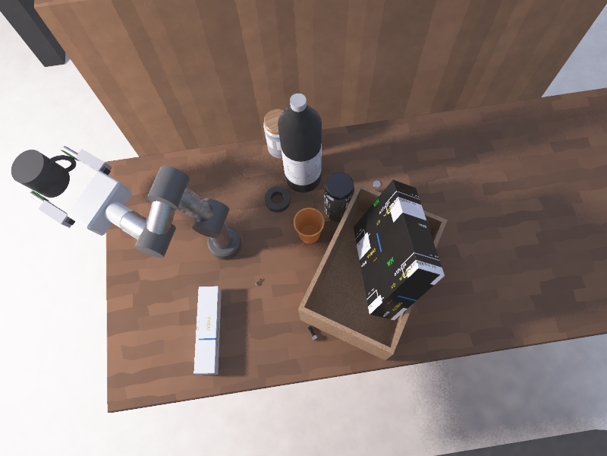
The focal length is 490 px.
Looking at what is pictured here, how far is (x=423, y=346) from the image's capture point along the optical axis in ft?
3.434

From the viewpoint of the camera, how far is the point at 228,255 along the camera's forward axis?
1.103 m

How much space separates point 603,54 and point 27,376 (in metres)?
2.586

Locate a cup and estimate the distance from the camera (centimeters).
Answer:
[309, 224], 114.5 centimeters

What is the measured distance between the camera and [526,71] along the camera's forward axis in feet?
4.751

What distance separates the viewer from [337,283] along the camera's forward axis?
1.098 m

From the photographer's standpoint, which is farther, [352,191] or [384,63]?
[384,63]

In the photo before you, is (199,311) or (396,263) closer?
(396,263)

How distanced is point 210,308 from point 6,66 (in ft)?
5.920

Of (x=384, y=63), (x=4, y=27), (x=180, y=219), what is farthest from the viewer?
(x=4, y=27)

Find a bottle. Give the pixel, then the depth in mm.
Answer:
(301, 144), 973 mm

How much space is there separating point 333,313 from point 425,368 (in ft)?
2.424

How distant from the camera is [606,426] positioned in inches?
62.20

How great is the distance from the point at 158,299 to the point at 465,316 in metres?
0.680

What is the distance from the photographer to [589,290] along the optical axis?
107.8cm

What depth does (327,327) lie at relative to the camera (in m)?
1.002

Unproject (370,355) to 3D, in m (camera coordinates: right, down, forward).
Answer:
(0.143, 0.270, 1.044)

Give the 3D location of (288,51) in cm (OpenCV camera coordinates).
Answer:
(-3.7, -43.8, 121.9)

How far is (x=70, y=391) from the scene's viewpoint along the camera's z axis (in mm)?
1670

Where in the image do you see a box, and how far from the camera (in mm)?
[208,330], 1036 mm
